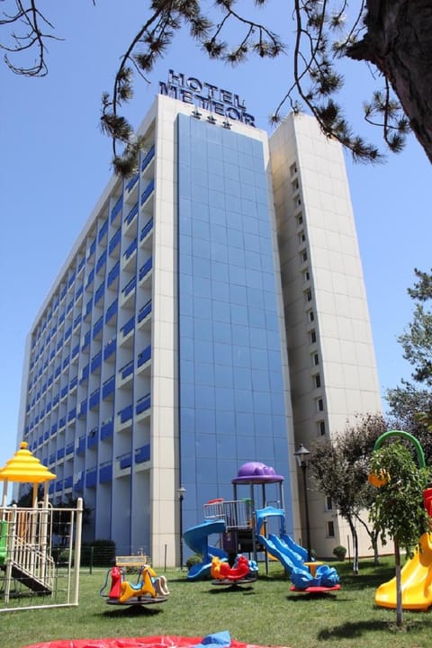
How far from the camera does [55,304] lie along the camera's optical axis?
214 ft

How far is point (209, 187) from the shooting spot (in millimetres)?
37125

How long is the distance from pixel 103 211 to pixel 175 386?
942 inches

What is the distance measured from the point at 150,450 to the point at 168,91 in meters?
25.8

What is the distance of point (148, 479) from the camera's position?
107ft

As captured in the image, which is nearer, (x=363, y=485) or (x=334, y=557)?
(x=363, y=485)

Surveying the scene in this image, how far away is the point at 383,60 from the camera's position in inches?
120

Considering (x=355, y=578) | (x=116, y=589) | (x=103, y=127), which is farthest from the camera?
(x=355, y=578)

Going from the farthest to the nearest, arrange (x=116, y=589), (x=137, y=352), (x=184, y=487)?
(x=137, y=352), (x=184, y=487), (x=116, y=589)

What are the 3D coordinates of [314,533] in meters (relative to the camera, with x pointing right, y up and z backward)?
(6.04, -12.82, -32.91)

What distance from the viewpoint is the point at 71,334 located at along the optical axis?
175 ft

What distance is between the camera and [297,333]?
38.0m

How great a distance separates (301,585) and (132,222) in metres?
31.5

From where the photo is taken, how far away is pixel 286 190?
41.6 metres

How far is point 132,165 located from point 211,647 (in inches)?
257

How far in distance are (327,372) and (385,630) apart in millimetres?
25781

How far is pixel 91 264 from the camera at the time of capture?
51344mm

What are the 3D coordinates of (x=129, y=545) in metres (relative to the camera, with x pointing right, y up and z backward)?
(-5.07, -12.95, -31.34)

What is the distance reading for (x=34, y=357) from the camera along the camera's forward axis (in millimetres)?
75688

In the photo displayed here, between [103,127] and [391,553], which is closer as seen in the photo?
[103,127]

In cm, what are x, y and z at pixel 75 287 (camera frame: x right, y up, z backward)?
(-1464, 379, -5584)

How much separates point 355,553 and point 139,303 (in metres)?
21.2
